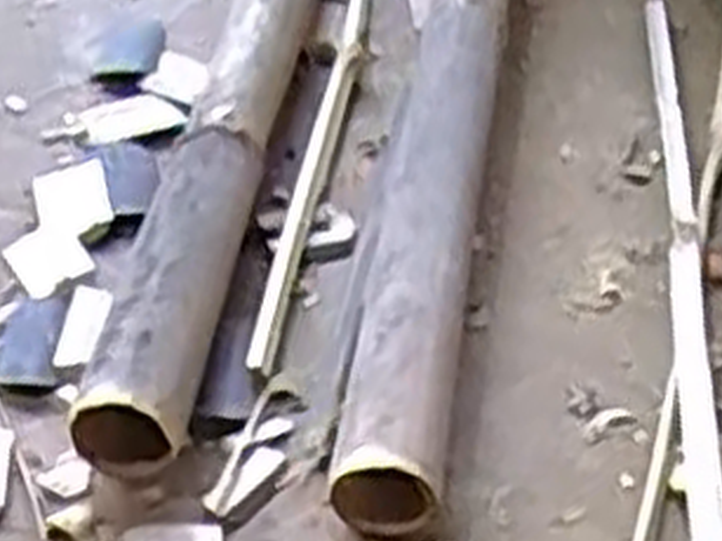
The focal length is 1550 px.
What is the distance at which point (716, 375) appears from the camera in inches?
30.17

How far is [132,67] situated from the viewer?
93.6 cm

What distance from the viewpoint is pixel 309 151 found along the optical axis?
0.88 m

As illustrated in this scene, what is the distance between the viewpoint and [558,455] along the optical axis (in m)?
0.73

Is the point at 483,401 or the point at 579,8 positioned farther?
the point at 579,8

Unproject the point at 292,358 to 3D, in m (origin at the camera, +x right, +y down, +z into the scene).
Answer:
(-0.033, 0.043, 0.760)

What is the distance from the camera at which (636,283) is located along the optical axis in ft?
2.71

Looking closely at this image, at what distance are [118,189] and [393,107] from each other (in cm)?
18.3

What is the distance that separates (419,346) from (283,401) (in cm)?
7.6

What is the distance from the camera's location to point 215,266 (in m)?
0.76

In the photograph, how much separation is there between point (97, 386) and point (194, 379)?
53 millimetres

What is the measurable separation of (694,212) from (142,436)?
1.110 ft

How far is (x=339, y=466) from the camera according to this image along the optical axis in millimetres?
661

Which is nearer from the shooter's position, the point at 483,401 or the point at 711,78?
the point at 483,401

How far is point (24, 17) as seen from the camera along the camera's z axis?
0.98m

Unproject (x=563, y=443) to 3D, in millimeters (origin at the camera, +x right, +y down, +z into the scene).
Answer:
(94, 81, 732)

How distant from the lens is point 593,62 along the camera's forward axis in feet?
3.21

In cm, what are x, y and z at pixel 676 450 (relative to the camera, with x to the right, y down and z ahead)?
(14.4, 8.3, 72.1)

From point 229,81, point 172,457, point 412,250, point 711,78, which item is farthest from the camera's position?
point 711,78

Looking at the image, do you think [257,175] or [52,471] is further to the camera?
[257,175]

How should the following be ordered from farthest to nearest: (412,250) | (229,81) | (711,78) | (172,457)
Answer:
(711,78) > (229,81) > (412,250) > (172,457)

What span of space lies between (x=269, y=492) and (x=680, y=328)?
9.16 inches

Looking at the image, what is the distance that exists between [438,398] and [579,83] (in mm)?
336
